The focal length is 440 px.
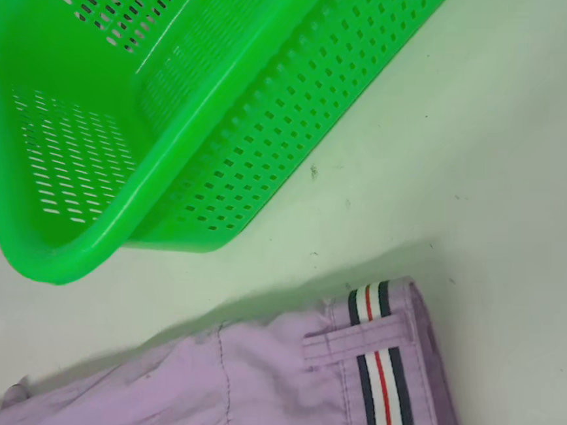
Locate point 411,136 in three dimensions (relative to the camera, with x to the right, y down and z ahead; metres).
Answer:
(0.067, -0.036, 0.224)

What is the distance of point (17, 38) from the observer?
30.7cm

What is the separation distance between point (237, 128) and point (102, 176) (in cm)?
12.5

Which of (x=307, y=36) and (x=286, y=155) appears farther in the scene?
(x=286, y=155)

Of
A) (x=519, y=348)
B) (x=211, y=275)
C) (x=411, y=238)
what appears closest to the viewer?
(x=519, y=348)

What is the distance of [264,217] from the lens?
0.846 feet

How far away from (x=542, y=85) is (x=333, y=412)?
0.17 metres

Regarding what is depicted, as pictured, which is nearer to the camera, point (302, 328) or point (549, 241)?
point (549, 241)

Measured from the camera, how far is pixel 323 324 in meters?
0.21

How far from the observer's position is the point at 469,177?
0.20m

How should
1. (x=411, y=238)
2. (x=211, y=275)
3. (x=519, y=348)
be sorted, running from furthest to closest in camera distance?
(x=211, y=275)
(x=411, y=238)
(x=519, y=348)

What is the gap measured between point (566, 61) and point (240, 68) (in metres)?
0.15

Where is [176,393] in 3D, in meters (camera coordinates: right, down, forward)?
(-0.058, 0.095, 0.247)

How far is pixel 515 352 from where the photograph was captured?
0.557ft

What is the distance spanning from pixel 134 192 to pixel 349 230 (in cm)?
10.6

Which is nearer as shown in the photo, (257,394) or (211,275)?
(257,394)

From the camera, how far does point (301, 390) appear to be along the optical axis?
205 mm

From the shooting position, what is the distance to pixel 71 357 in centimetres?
31.4

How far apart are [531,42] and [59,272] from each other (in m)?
0.23

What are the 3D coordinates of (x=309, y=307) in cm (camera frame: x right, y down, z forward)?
(1.4, 4.4, 21.3)

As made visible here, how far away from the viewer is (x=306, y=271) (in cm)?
23.2

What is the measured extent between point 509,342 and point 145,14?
32.6 centimetres

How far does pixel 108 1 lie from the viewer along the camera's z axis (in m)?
0.33
